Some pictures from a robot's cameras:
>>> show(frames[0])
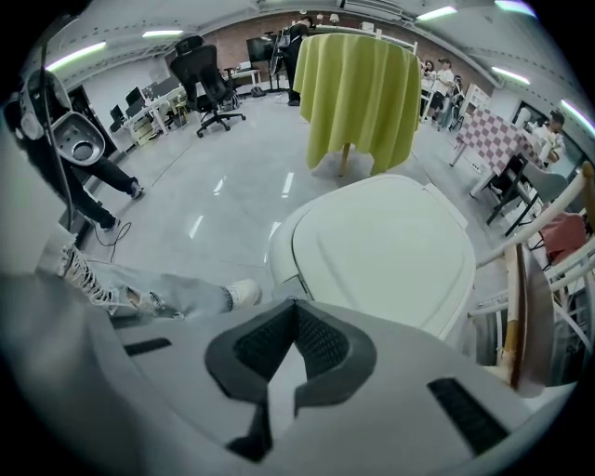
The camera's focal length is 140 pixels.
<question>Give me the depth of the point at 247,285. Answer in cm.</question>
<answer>47.8 centimetres</answer>
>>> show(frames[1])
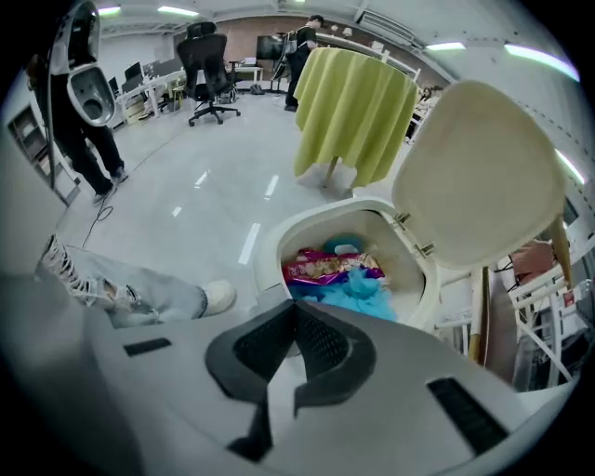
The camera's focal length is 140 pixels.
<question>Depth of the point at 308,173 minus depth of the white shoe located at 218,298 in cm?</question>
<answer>54.4 centimetres</answer>
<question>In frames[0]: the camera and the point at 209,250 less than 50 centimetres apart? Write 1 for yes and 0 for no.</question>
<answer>0</answer>
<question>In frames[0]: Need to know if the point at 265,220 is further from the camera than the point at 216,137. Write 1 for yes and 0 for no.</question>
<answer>0</answer>
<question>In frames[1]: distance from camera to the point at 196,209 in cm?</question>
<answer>65.1 centimetres</answer>
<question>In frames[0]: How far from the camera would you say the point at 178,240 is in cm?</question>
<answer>63.7 centimetres</answer>
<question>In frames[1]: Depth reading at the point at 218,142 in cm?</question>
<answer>105.1 centimetres</answer>
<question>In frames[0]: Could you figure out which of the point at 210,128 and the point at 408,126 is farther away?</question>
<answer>the point at 210,128</answer>
